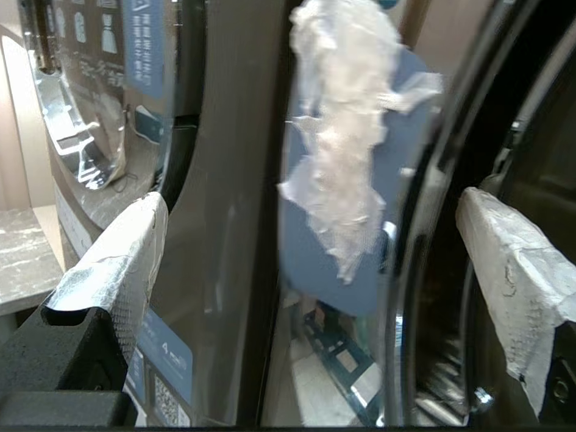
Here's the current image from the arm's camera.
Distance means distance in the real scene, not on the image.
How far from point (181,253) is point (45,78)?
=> 445 millimetres
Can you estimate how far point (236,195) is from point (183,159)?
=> 60 millimetres
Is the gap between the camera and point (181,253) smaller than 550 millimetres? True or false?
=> true
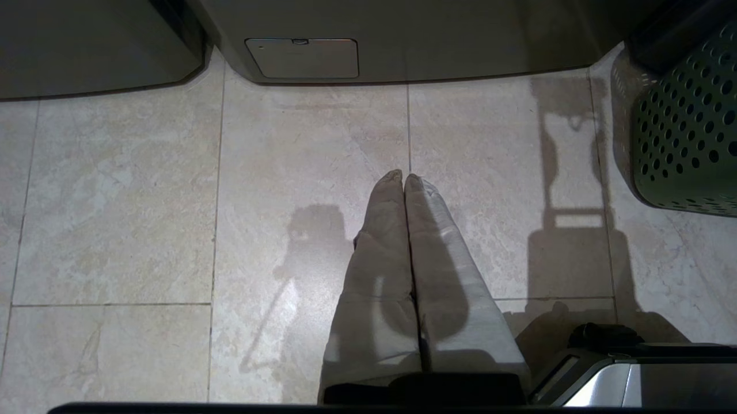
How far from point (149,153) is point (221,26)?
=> 280 millimetres
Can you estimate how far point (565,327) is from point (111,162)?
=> 818 millimetres
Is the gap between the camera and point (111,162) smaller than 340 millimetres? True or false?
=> false
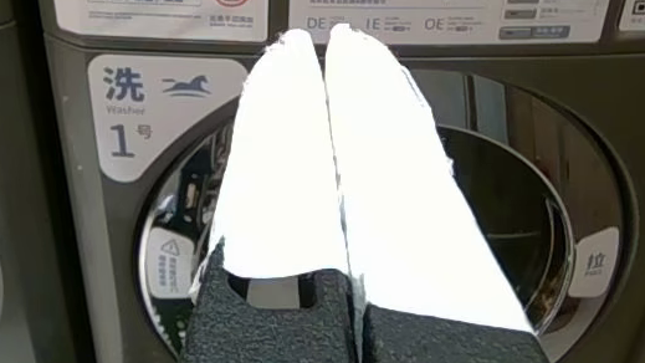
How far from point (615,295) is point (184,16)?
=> 605 millimetres
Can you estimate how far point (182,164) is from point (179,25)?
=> 158 millimetres
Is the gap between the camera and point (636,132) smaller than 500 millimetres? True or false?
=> false
